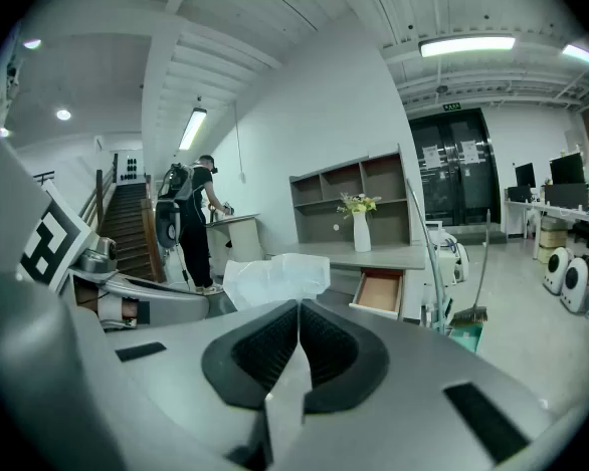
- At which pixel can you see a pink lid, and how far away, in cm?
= Not found.
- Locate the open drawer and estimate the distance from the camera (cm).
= (379,291), 66 cm
